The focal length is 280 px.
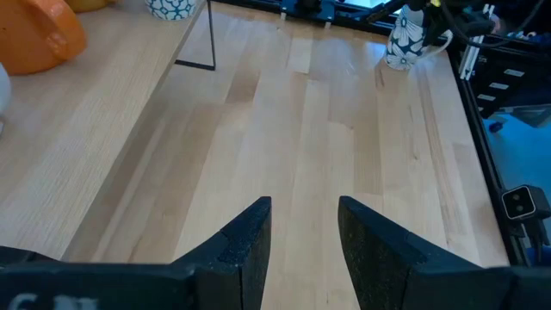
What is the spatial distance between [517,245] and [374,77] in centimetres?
37.9

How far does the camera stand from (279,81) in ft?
1.792

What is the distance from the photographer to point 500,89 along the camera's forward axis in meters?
0.742

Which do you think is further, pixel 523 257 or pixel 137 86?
pixel 523 257

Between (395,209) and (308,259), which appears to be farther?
(395,209)

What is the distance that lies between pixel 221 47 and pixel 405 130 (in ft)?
1.321

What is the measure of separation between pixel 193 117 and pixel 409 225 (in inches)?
15.19

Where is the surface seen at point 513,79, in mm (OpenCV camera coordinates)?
(606, -202, 709)

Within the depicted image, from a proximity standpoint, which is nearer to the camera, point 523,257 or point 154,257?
point 154,257

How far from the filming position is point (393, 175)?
460mm

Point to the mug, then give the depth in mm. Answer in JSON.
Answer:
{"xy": [403, 43], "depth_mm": 562}

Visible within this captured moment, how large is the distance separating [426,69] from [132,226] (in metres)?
0.656

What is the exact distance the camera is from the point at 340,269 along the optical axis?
369mm

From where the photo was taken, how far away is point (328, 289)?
0.354m

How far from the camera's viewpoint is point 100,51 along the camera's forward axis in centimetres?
32.6

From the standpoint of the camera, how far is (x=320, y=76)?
1.862 ft

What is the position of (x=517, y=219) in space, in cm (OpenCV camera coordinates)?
(36.1, 9.2, 41.5)

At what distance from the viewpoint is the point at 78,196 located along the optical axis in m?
0.232
